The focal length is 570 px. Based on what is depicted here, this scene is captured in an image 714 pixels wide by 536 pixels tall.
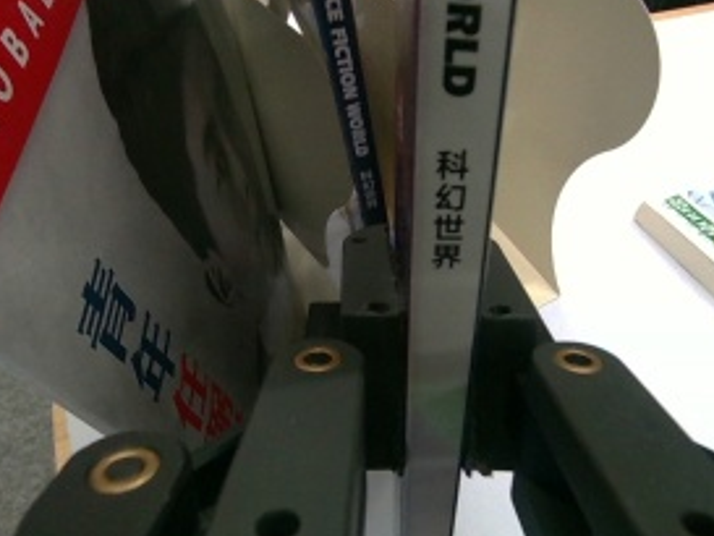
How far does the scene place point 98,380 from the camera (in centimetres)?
10.9

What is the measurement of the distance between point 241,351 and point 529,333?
127 mm

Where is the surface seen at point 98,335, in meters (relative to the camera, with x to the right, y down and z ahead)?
(-0.050, 0.013, 0.111)

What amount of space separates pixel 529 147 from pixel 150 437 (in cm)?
29.3

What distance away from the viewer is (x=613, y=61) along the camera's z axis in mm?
246

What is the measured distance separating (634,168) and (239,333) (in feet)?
1.14

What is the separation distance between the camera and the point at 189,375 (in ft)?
0.48

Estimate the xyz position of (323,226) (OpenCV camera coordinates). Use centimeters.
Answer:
(-1.8, -2.2, 30.3)

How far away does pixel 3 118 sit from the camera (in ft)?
0.31

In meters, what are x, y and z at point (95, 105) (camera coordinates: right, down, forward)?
(-0.056, -0.035, 0.125)

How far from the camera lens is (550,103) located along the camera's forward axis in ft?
0.95

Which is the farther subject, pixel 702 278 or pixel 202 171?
pixel 702 278

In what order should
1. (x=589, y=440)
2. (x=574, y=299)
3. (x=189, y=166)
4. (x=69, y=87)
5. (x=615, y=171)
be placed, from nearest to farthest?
(x=589, y=440) < (x=69, y=87) < (x=189, y=166) < (x=574, y=299) < (x=615, y=171)

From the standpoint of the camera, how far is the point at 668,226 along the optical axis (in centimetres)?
35.9

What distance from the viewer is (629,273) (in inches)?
13.90

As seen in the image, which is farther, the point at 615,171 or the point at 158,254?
the point at 615,171

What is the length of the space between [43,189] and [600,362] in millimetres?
96

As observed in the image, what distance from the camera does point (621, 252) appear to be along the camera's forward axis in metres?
0.36

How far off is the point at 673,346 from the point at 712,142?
21.0 centimetres

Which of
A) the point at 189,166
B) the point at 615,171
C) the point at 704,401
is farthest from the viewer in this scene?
the point at 615,171

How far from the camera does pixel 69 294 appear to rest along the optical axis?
10.4 centimetres

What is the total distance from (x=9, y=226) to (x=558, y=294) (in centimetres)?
30.7
